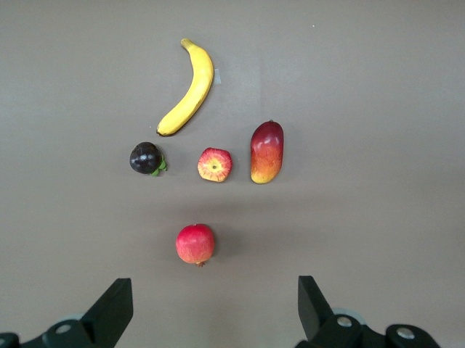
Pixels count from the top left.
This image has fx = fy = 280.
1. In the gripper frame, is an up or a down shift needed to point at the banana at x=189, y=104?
up
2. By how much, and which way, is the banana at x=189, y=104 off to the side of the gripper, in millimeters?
left by 74 millimeters
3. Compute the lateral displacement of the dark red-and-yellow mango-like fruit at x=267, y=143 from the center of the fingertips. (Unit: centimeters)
right by 6.9 centimeters
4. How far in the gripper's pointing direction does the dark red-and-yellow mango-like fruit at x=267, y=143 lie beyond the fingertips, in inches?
14.3 inches
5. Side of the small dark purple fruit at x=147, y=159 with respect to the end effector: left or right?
left
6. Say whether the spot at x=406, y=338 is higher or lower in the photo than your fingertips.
lower
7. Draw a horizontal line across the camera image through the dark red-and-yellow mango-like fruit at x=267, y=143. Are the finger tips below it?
yes
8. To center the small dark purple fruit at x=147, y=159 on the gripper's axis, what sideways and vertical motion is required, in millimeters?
left by 154 millimeters; up by 64 millimeters
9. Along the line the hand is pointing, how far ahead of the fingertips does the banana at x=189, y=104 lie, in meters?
0.378 meters
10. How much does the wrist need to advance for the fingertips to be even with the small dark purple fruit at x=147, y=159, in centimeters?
37.4 centimeters
